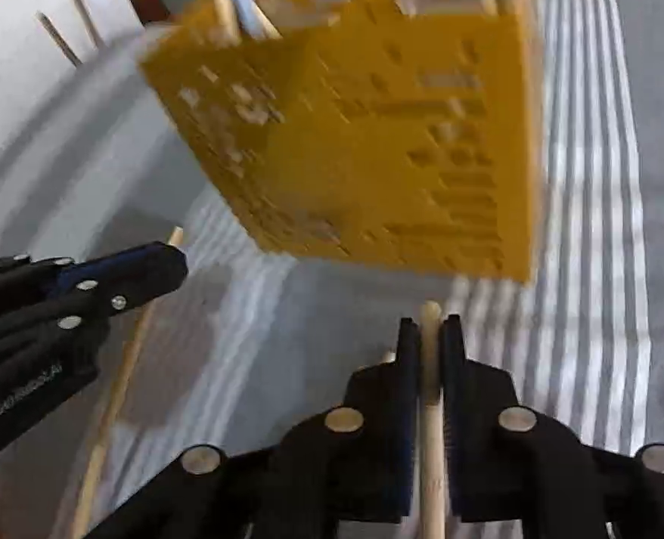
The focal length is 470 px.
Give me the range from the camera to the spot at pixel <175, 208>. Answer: About 313 mm.
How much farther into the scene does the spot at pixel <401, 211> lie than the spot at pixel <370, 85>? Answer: About 48 mm.
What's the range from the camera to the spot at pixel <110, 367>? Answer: About 252 mm.
